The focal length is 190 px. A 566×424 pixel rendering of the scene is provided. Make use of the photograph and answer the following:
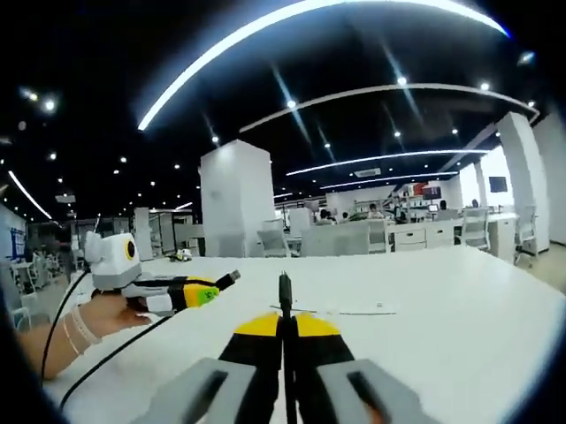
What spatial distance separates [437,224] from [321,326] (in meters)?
2.363

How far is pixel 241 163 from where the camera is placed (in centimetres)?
310.3

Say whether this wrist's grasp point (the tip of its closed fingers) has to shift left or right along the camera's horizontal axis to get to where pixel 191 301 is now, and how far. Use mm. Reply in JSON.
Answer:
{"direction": "left", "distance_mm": 125}

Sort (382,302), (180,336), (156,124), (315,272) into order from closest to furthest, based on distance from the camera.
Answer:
(180,336)
(382,302)
(315,272)
(156,124)

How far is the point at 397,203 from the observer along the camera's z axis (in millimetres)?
4950

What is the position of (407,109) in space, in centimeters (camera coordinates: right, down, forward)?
(238.7, -226.6, 254.1)

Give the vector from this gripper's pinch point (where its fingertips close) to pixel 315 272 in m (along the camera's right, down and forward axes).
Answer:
(0.114, 0.143, 0.630)

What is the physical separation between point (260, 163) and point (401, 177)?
4.439m

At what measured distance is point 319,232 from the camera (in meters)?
1.157

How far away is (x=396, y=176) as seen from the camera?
505.1 centimetres

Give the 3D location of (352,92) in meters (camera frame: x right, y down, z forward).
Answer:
(0.942, -1.876, 2.005)

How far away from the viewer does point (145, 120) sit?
5.231 ft

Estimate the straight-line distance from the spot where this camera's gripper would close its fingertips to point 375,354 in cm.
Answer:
18.5

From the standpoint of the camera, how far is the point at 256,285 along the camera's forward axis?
2.227 feet

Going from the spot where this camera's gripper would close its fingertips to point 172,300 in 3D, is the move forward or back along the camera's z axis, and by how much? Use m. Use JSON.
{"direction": "forward", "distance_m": 0.050}

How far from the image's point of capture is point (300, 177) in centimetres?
550.4

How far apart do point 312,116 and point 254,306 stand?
351.1 cm

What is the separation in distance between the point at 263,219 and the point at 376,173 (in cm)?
387.6

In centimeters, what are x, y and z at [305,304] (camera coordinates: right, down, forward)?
(5.1, 20.0, 44.0)

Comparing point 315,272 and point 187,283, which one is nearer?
point 187,283

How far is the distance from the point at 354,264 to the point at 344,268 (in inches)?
3.17

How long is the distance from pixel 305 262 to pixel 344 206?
476.2 centimetres

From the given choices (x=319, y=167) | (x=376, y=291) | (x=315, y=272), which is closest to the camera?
(x=376, y=291)

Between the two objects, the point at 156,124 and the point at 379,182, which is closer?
the point at 156,124

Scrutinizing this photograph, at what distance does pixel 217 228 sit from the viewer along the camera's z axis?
3.216 metres

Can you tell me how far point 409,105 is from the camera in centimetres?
238.8

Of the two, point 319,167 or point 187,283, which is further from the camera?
point 319,167
